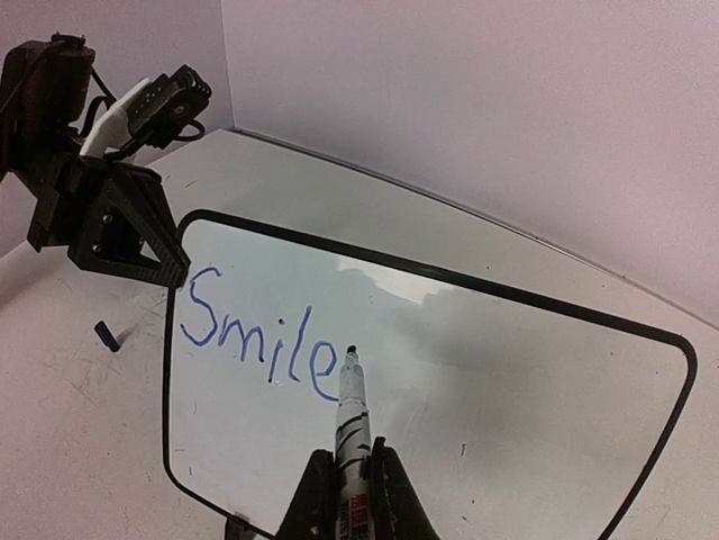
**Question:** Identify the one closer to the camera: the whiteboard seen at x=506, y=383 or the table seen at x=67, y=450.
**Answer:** whiteboard

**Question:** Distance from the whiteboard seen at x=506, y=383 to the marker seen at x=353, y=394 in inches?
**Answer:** 3.6

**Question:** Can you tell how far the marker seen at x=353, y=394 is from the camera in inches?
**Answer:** 4.7

